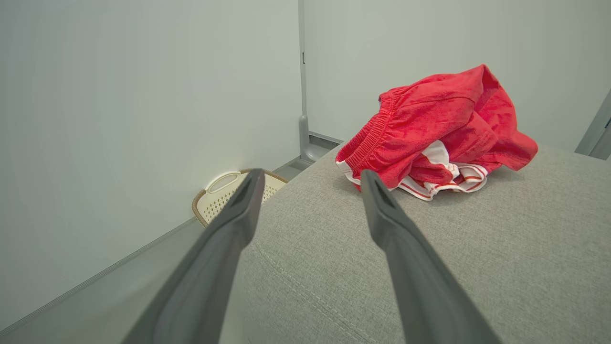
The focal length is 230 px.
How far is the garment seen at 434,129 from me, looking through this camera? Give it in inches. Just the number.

10.6

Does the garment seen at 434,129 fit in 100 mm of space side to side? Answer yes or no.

No

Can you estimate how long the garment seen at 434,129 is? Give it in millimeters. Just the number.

249

